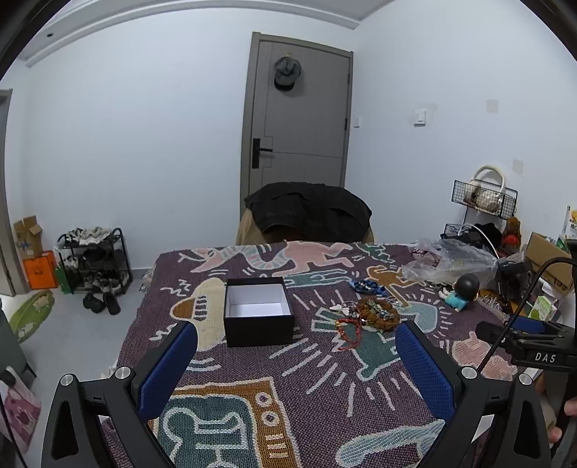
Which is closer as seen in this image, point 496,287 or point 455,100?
point 496,287

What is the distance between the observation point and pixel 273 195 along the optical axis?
0.881m

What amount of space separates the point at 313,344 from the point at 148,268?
1.916 metres

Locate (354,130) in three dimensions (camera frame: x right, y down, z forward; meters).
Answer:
(0.539, -0.870, 1.784)

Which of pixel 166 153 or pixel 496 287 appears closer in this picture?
pixel 496 287

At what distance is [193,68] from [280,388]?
1979mm

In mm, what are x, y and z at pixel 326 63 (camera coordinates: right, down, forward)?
(305, -1461, 1604)

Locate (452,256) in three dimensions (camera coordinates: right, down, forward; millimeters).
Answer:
(466, 53, 550)

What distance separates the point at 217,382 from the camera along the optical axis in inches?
10.21

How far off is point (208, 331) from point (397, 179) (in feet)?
4.555

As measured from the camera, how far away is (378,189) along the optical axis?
1561 mm

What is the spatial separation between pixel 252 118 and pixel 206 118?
0.346m

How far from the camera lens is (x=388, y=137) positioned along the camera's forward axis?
1391mm

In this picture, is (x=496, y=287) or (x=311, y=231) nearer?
(x=496, y=287)

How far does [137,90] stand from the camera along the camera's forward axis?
1288 millimetres

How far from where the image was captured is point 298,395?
0.251 metres

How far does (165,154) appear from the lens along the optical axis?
1540 mm

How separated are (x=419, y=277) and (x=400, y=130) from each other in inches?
44.91

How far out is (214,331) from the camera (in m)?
0.358

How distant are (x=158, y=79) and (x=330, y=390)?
204.4 centimetres

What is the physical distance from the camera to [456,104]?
2.693 feet

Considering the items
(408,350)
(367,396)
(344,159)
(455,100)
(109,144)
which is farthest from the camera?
(344,159)

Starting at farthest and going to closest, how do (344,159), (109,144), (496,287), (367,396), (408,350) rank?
(344,159) > (109,144) > (496,287) > (367,396) > (408,350)
